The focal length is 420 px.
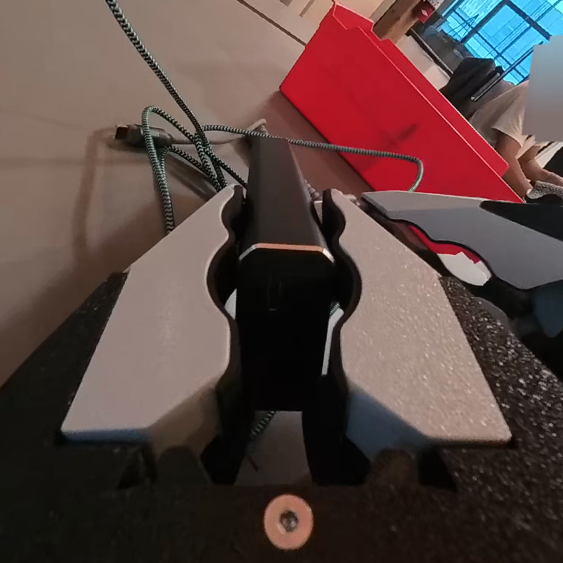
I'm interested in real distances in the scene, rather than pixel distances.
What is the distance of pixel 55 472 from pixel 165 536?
0.067ft

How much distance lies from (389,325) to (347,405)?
18 millimetres

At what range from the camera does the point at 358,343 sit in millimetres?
79

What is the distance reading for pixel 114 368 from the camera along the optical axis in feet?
0.246

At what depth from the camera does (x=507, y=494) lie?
0.196ft

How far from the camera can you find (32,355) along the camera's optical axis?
77 mm

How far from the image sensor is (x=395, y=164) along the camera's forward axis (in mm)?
421

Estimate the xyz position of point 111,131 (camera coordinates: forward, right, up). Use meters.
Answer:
(0.219, -0.093, 0.083)

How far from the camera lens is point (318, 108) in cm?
42.6

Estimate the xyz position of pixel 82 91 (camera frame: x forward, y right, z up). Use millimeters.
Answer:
(221, -111, 108)

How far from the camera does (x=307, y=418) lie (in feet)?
0.473

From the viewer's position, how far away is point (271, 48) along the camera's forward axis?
0.512 m

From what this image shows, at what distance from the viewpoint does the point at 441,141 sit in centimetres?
38.8

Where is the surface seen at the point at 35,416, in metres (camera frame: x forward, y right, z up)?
(0.068, -0.038, -0.020)
